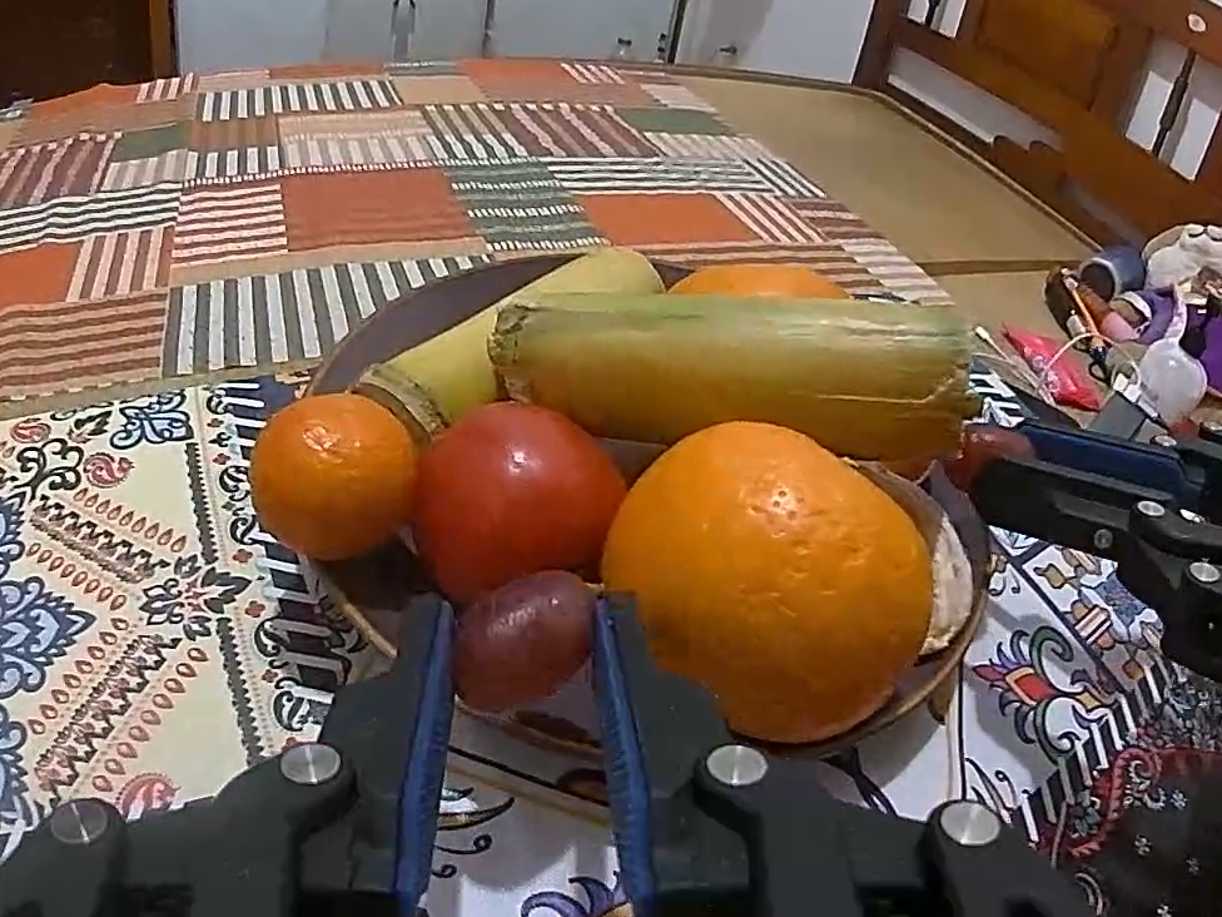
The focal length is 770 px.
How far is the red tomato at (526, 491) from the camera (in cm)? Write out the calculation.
True size: about 4.4 cm
Opposite edges: (412, 519), (617, 469)
Size in pixels = sqrt((617 - 412)^2 + (519 - 469)^2) = 211 px
Distance = focal length * true size / size in pixels = 770 * 4.4 / 211 = 16.1 cm
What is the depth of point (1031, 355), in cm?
69.7
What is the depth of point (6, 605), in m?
0.17
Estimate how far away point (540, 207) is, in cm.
78.7
